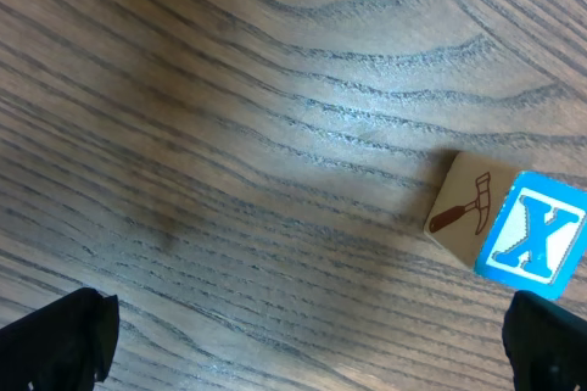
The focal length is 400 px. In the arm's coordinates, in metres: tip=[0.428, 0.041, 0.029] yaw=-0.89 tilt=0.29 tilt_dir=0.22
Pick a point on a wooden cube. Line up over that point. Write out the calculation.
Wooden cube: pixel (515, 222)
Going straight down, the gripper lands at: (278, 253)
Offset right in the picture ≈ 0.061 m
Offset up in the picture ≈ 0.019 m
Picture right, in the arm's axes = (cos(yaw), sin(yaw)) = (cos(-0.89), sin(-0.89)) = (0.629, -0.777)
Picture up, in the arm's axes = (-sin(yaw), cos(yaw)) = (0.777, 0.629)
Move = offset right · picture right + offset up · picture up = 0.061 · (0.629, -0.777) + 0.019 · (0.777, 0.629) = (0.053, -0.035) m
New position = tip + move = (0.428, 0.041) + (0.053, -0.035) = (0.481, 0.006) m
Length of the move = √(0.053² + (-0.035)²) = 0.064 m
Lined up before moving (within 0.02 m)? 0.064 ≥ 0.02, so no
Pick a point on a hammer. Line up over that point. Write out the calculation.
Hammer: pixel (447, 218)
Going straight down, the gripper lands at: (278, 253)
Offset right in the picture ≈ 0.053 m
Offset up in the picture ≈ 0.014 m
Picture right, in the arm's axes = (cos(yaw), sin(yaw)) = (cos(-0.89), sin(-0.89)) = (0.629, -0.777)
Picture up, in the arm's axes = (-sin(yaw), cos(yaw)) = (0.777, 0.629)
Move = offset right · picture right + offset up · picture up = 0.053 · (0.629, -0.777) + 0.014 · (0.777, 0.629) = (0.044, -0.032) m
New position = tip + move = (0.428, 0.041) + (0.044, -0.032) = (0.472, 0.009) m
Length of the move = √(0.044² + (-0.032)²) = 0.054 m
Lined up before moving (within 0.02 m)? 0.054 ≥ 0.02, so no
